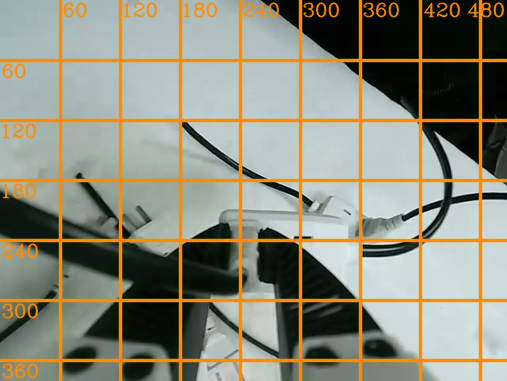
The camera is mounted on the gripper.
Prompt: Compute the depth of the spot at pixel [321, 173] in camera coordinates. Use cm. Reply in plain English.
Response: Relative to the camera, the spot at pixel [321, 173] sits at a depth of 31.9 centimetres.

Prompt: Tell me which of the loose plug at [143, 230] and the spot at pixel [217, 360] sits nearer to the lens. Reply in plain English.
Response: Looking at the loose plug at [143, 230] and the spot at pixel [217, 360], what sits nearer the lens is the spot at pixel [217, 360].

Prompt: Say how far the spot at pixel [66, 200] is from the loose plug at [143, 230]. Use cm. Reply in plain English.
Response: The real-world distance between the spot at pixel [66, 200] and the loose plug at [143, 230] is approximately 5.6 centimetres.

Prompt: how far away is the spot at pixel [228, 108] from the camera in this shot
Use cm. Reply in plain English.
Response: From the viewpoint of this photo, the spot at pixel [228, 108] is 32.4 centimetres away.

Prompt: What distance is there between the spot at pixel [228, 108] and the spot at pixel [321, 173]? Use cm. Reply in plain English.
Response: Measured in 3D, the distance from the spot at pixel [228, 108] to the spot at pixel [321, 173] is 10.2 centimetres.

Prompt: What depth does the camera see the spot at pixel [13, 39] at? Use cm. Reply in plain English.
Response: Judging by eye, the spot at pixel [13, 39] is 29.4 centimetres from the camera.

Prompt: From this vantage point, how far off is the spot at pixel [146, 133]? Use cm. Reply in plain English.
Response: The camera depth at the spot at pixel [146, 133] is 28.8 centimetres.

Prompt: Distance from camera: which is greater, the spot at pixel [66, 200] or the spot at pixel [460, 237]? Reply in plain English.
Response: Between the spot at pixel [460, 237] and the spot at pixel [66, 200], the one that lies farther from the camera is the spot at pixel [460, 237].

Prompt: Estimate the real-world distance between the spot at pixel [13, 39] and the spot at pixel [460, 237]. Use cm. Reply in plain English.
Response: Between the spot at pixel [13, 39] and the spot at pixel [460, 237], the distance is 42.5 centimetres.

